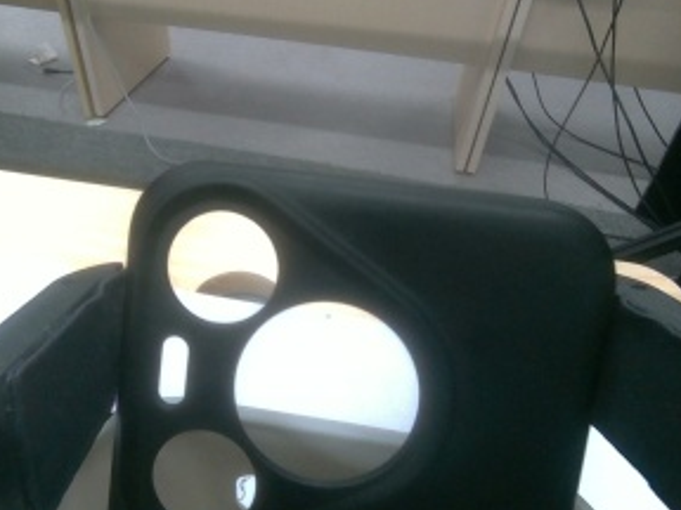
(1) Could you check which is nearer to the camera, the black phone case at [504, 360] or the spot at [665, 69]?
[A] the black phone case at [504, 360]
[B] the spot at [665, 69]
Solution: A
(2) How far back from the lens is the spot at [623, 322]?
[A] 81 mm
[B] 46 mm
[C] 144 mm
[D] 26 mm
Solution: A
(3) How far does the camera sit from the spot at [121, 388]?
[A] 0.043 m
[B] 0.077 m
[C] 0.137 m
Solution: B
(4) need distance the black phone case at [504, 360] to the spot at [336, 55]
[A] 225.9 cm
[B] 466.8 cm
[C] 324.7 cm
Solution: A
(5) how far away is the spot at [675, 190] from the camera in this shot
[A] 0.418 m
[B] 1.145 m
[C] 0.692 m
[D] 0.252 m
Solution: B
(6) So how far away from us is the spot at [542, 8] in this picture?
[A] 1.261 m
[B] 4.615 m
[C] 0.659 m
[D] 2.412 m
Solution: A
